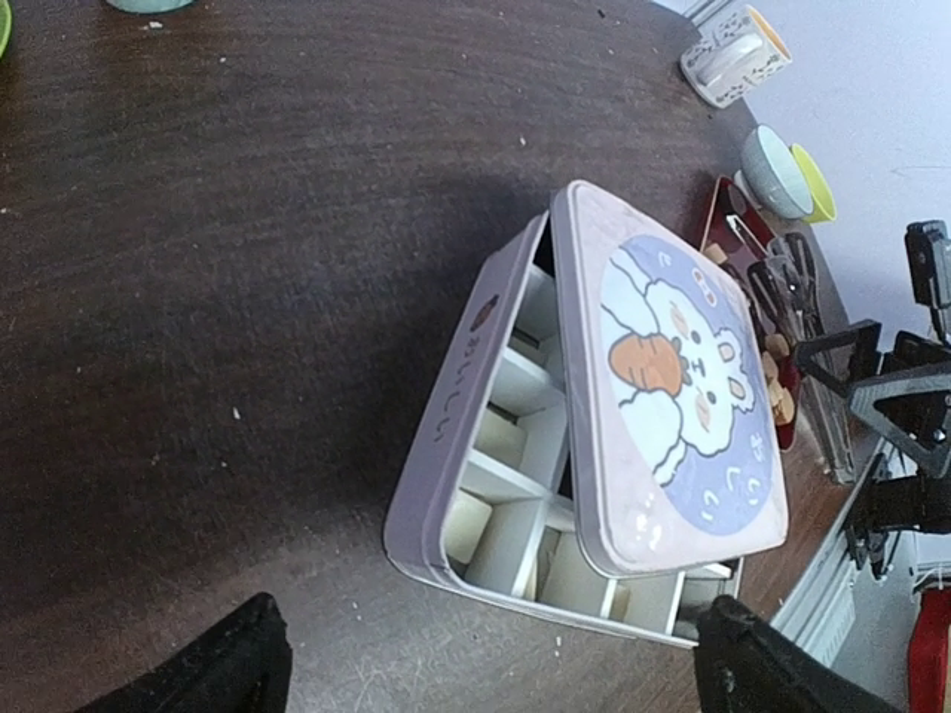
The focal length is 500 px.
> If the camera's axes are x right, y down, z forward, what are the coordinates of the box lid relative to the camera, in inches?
(3.1, 1.4, 7.9)
